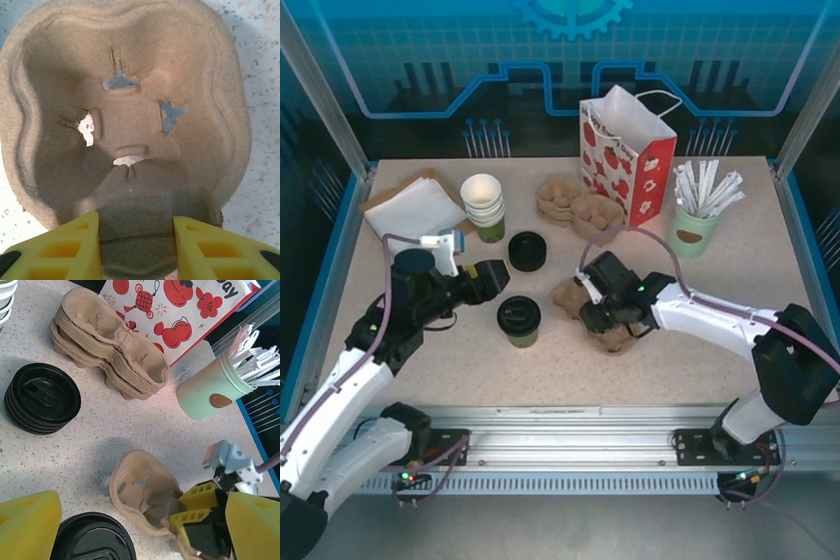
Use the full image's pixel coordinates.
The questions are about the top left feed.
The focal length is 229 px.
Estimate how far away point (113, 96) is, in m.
0.136
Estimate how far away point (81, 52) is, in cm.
11.5
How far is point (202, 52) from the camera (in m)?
0.099
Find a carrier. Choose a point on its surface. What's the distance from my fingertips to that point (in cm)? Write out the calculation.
Where the fingertips would meet: at (138, 227), depth ≈ 9.3 cm
Carrier: at (123, 111), depth ≈ 13.7 cm
Ahead = object depth - fingertip depth = 13.7 - 9.3 = 4.4 cm
Right of the fingertips ≈ -0.9 cm
Down from the fingertips ≈ -5.3 cm
Distance = √(ahead² + right² + down²) = √(4.4² + (-0.9)² + (-5.3)²) = 6.9 cm
